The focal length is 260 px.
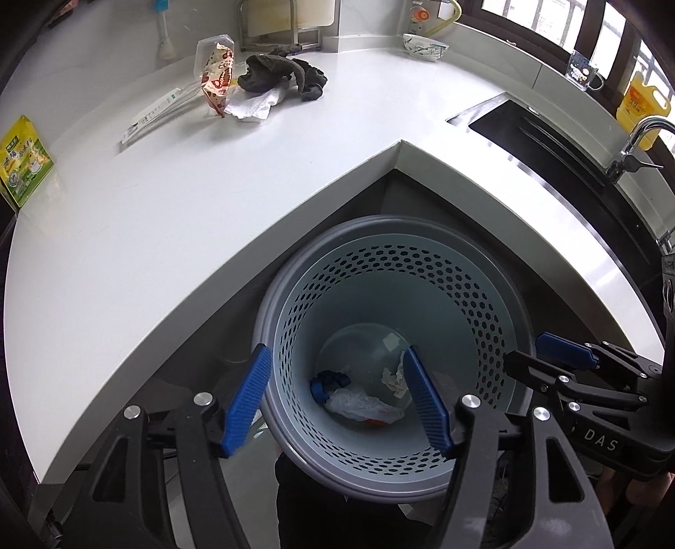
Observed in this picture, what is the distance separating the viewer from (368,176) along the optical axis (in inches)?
8.50

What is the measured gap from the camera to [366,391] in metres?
0.387

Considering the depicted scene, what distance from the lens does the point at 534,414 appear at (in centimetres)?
6.0

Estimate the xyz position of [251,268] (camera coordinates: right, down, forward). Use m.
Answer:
(-0.059, -0.010, 0.171)

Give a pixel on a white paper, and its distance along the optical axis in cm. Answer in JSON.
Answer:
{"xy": [253, 104], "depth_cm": 20.7}

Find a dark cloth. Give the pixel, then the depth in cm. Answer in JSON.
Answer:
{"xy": [281, 76], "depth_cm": 21.4}

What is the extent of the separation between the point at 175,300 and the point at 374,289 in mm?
269

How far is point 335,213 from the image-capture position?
22.8cm

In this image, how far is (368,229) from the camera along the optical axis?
0.809 ft

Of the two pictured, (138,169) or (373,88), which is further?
(373,88)

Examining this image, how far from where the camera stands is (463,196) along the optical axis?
0.212m

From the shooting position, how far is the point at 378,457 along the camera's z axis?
232mm

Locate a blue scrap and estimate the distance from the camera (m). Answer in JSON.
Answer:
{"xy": [329, 383], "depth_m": 0.382}

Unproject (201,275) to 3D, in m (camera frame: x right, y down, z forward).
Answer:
(-0.081, -0.005, 0.139)

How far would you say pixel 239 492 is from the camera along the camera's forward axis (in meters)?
0.650

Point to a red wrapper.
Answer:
(217, 74)

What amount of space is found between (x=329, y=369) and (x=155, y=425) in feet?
1.247

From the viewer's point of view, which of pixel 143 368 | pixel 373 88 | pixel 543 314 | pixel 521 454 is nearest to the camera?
pixel 521 454

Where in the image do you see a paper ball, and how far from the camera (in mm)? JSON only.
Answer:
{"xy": [395, 379], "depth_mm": 405}

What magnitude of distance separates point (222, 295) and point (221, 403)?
0.101m

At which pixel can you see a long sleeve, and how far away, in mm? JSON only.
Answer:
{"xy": [156, 113], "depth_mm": 214}

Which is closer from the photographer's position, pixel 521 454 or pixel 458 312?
pixel 521 454

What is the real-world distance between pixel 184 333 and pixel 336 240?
0.154 metres
